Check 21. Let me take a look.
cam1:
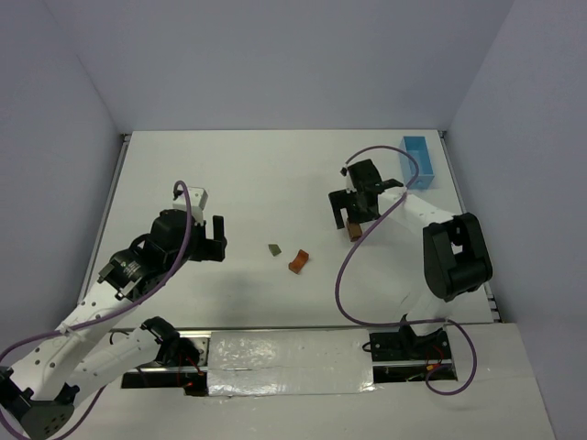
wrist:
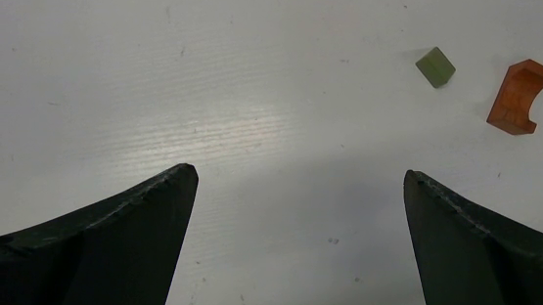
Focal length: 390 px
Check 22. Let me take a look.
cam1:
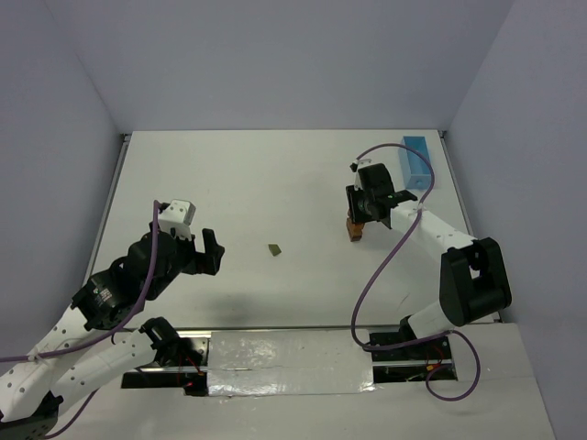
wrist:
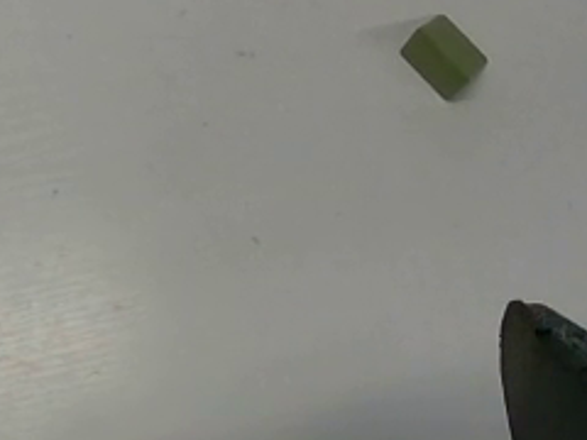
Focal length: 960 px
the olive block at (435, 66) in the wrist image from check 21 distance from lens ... 13.7 inches.
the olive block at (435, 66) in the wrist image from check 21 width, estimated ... 1.3 inches.
